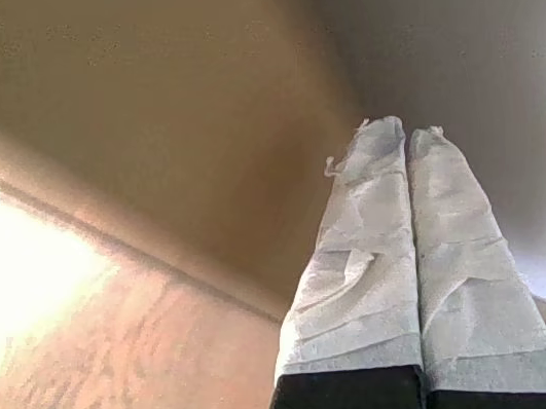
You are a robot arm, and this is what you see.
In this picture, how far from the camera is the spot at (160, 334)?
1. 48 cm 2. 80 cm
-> 2
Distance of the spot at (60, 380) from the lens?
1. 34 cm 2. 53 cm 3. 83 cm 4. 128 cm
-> 3
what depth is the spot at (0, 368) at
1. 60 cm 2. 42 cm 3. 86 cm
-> 3
